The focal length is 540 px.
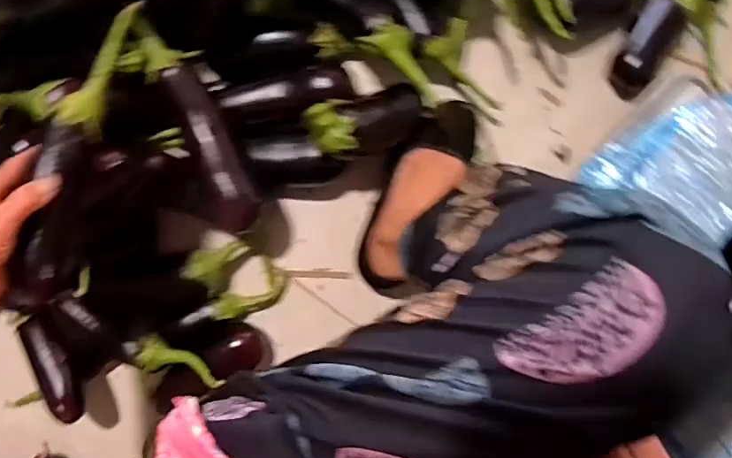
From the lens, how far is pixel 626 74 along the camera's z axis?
0.607 m

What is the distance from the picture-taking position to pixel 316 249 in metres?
0.641

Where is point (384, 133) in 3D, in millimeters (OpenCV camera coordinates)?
(21, -101, 569)

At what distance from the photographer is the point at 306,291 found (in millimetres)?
657

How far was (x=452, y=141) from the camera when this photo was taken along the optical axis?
2.048ft

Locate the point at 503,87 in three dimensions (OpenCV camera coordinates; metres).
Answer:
(0.168, -0.176, 0.635)

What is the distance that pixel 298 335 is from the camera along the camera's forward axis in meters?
0.651

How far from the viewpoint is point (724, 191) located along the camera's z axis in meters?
0.358

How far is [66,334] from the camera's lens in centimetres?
58.5

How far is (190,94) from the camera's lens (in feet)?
1.771

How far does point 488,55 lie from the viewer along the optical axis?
0.633 metres
